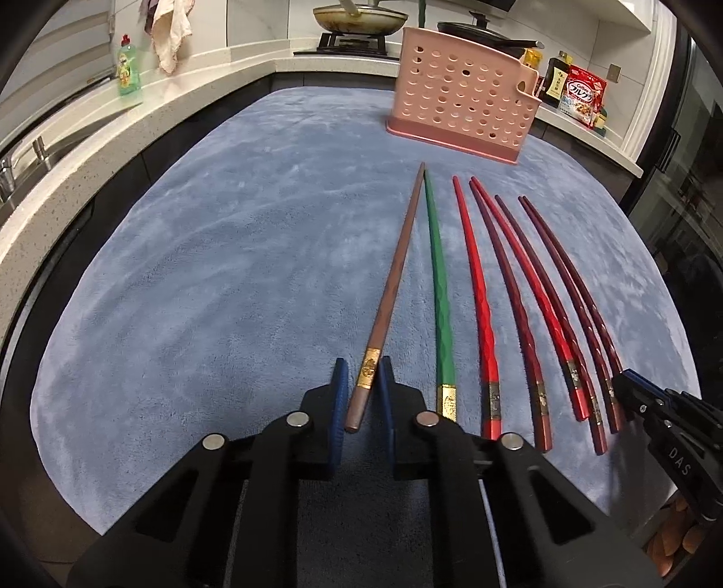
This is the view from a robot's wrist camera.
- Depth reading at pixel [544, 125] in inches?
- about 22.8 inches
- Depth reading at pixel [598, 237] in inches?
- about 9.4 inches
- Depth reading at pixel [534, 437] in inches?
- about 4.3 inches
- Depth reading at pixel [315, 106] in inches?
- about 13.8 inches
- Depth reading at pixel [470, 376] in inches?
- about 5.1 inches
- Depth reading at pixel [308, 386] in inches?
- about 4.6 inches
